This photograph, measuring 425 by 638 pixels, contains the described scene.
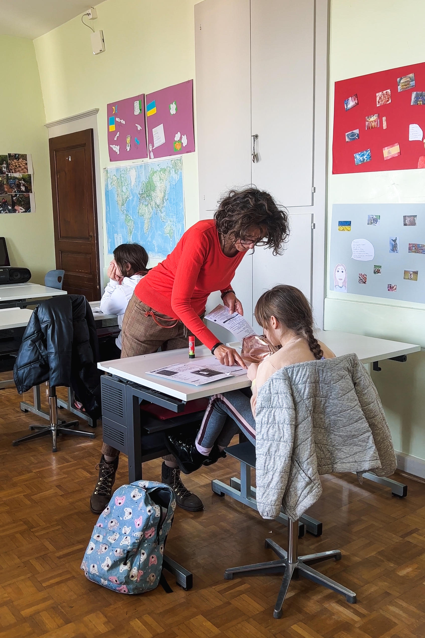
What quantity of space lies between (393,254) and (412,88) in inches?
31.2

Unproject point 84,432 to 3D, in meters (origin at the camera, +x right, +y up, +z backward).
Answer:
(-0.79, -0.69, -3.60)

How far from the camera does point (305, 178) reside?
3342 mm

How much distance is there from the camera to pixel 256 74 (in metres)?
3.60

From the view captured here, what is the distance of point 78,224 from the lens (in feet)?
19.1

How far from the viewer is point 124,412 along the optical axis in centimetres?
225

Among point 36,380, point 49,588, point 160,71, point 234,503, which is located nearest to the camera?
point 49,588

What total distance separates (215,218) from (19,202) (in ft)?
14.4

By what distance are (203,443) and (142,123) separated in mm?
3230

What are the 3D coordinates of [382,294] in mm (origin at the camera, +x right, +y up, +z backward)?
(886, 127, -3051)

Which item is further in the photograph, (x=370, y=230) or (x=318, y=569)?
(x=370, y=230)

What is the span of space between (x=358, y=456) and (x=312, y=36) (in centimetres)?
238

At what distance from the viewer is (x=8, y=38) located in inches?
228

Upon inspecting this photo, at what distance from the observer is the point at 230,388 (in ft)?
6.69

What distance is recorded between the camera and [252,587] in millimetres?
2072

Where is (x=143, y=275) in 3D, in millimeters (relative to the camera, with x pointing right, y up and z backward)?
(-403, 254, -3400)

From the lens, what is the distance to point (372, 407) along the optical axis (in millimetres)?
1894

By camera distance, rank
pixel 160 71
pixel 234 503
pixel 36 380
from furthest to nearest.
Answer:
pixel 160 71 → pixel 36 380 → pixel 234 503

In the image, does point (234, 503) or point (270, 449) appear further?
point (234, 503)

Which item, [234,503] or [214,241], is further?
[234,503]

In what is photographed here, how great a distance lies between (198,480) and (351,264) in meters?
1.40

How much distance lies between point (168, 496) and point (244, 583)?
1.35 feet

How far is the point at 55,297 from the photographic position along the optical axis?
10.6ft
